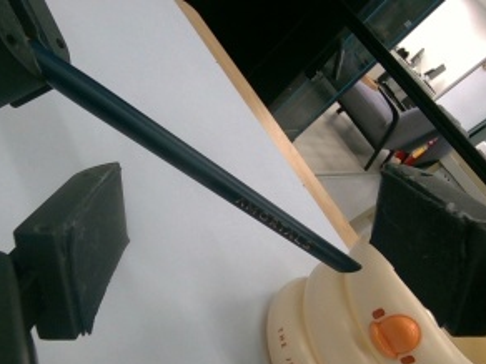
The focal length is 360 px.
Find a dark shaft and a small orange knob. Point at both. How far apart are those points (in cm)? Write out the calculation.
Dark shaft: at (65, 78), depth ≈ 9.6 cm
Small orange knob: at (396, 329), depth ≈ 16.2 cm
Gap across the image ≈ 15.0 cm
Depth gap = 16.2 − 9.6 = 6.6 cm
Straight-line distance = √(gap across the image² + depth gap²) = √(15.0² + 6.6²) = 16.4 cm
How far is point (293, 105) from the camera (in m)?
1.756
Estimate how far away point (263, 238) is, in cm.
29.9
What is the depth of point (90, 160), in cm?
22.8
